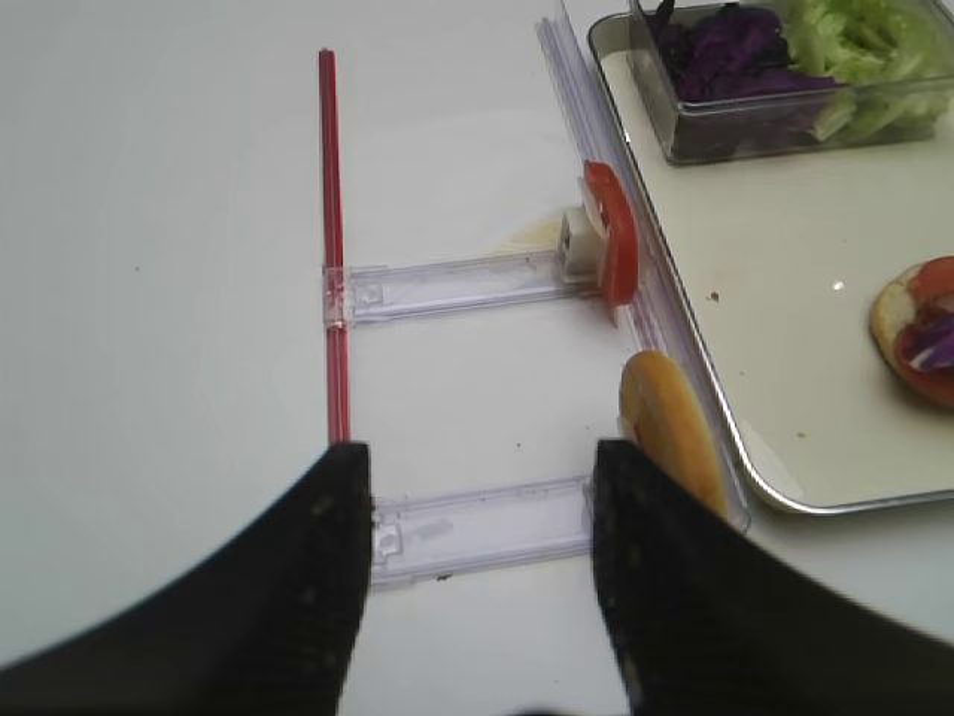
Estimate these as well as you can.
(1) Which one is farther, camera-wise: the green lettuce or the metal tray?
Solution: green lettuce
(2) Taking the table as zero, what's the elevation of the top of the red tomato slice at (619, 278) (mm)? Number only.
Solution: 60
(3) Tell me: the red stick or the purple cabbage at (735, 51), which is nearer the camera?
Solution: red stick
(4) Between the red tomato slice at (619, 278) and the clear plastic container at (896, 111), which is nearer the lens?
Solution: red tomato slice
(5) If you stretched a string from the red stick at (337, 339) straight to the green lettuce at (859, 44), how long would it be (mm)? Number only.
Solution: 383
